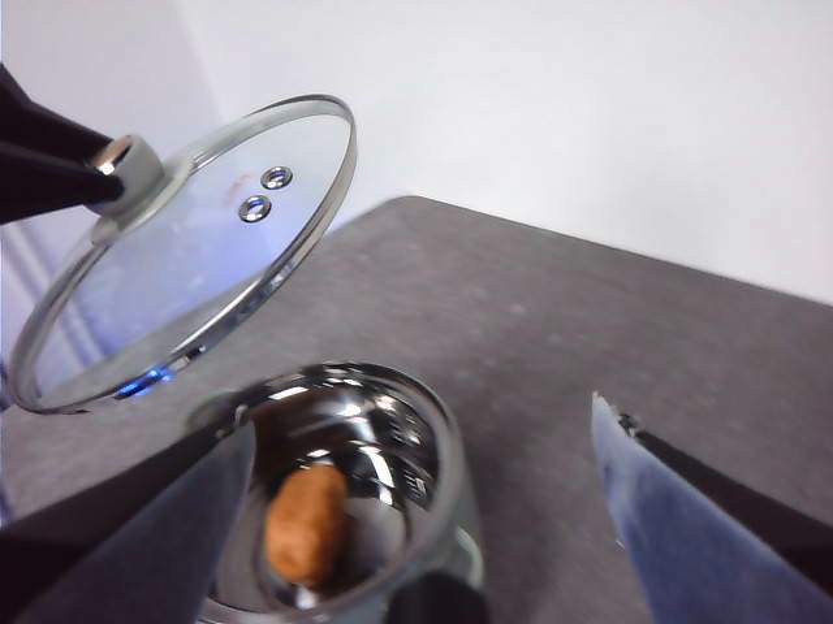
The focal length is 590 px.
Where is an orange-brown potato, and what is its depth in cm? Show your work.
Location: (306, 521)
Opposite edges: (266, 512), (341, 542)
Span in pixels = √((341 - 266)² + (542 - 512)²) = 81 px
Real span ≈ 6.2 cm
Depth = focal length × real span / span in pixels = 590 × 6.2 / 81 = 45.2 cm
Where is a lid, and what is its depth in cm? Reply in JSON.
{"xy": [197, 248], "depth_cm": 28.1}
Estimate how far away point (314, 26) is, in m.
1.081
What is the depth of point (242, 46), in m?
1.271
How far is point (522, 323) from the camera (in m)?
0.755
